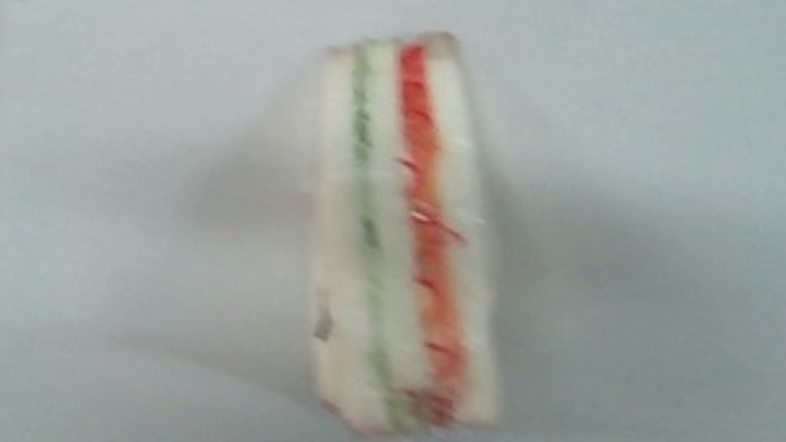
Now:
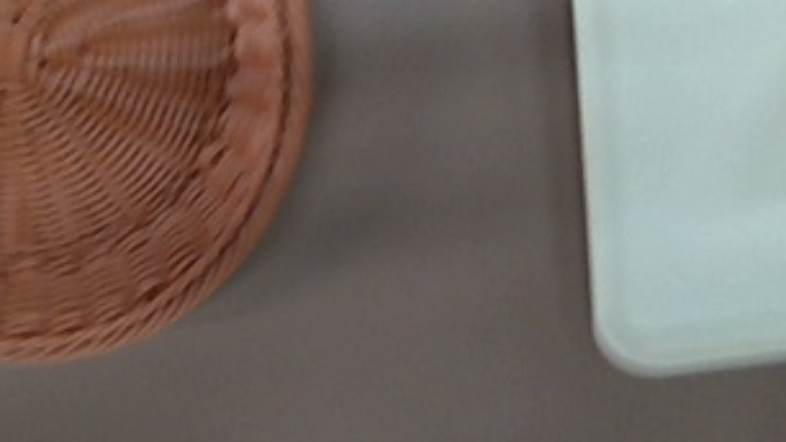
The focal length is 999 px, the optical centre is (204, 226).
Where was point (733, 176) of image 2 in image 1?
[106, 306]
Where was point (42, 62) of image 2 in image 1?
out of view
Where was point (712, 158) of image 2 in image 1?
[87, 277]
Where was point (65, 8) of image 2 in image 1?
out of view
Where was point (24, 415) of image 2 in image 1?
out of view
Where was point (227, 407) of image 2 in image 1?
out of view
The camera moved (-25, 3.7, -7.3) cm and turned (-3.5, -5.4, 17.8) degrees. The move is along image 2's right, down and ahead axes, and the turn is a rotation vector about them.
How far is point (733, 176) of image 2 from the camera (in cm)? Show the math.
Match in image 1: (106, 306)
Lens distortion: small
Without the rotation = (106, 306) rotated by (3.5, 5.4, -17.8) degrees = (219, 257)
Disparity in x = 219 − 733 = -514 px
Pixels from centre = 219 − 204 = 15 px
Depth = (focal length × move right − pixels from centre × move ahead) ÷ disparity = (999 × (-25) − 15 × (-7.3)) ÷ (-514) = (-24975 − (-109.5)) ÷ (-514) = -24865.5 ÷ (-514) = 48.4 cm
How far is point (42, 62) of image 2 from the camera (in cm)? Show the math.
Match in image 1: out of view, so can't triangulate
Estimated depth ≈ 48.2 cm
